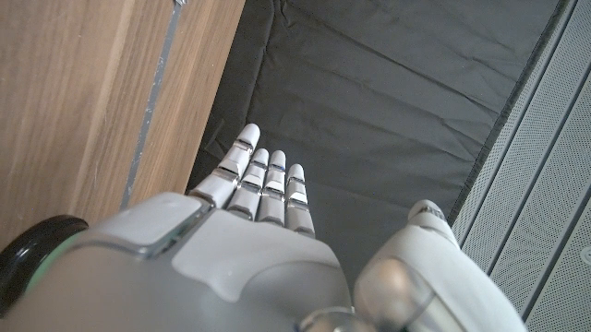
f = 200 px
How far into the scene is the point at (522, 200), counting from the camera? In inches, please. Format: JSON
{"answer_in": 44.2}

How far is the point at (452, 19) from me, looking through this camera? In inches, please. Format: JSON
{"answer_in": 23.2}

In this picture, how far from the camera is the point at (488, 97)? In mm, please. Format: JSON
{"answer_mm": 650}

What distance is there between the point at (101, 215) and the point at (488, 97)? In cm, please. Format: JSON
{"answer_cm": 97.8}

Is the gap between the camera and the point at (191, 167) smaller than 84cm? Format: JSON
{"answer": true}

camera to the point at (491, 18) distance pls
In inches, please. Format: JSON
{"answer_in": 23.7}

